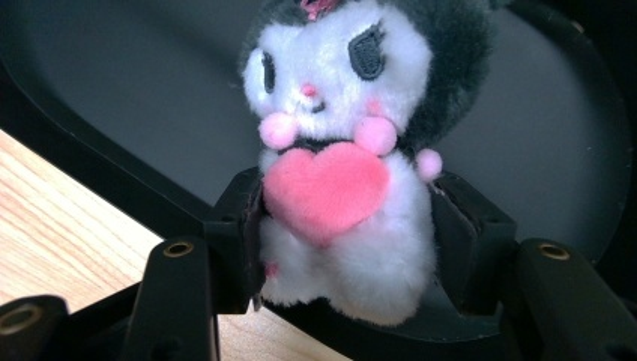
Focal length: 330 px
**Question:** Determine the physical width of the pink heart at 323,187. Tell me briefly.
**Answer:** Somewhere near 0.028 m.

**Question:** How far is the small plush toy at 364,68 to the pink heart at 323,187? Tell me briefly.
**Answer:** 0.028 m

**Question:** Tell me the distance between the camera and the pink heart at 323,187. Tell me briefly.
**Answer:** 0.075 m.

